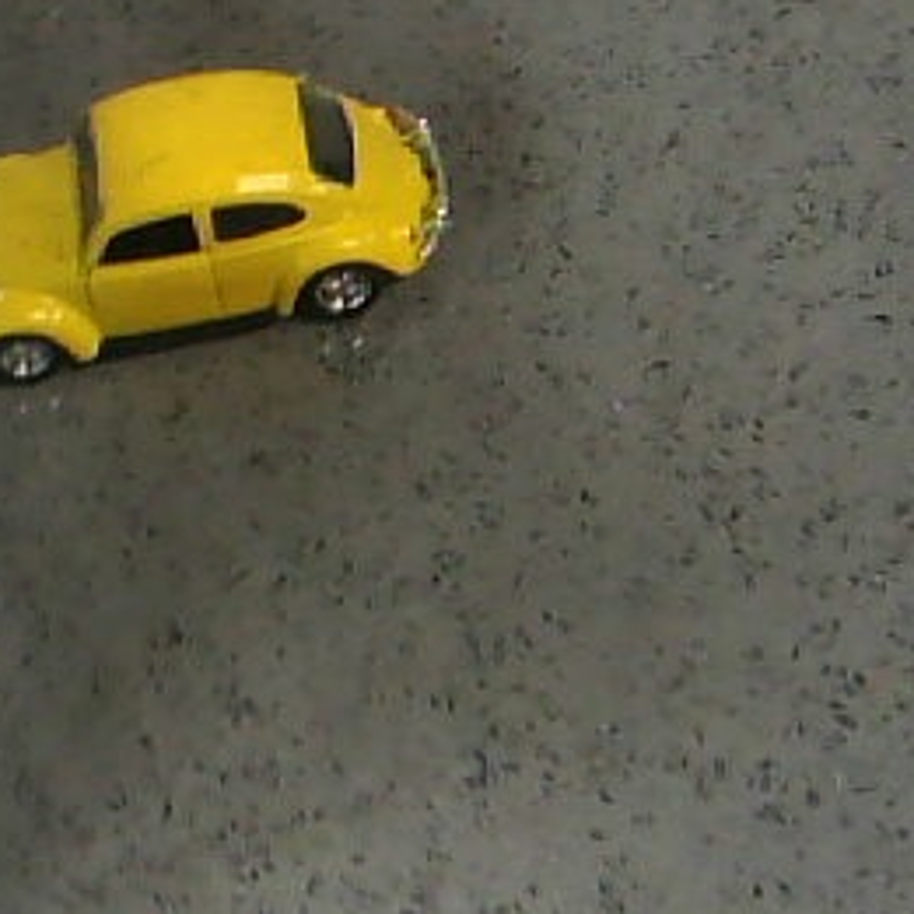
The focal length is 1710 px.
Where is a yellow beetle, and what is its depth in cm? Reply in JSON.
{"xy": [215, 197], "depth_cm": 33.9}
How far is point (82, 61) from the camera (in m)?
0.415
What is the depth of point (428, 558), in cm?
33.6
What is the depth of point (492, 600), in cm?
32.9
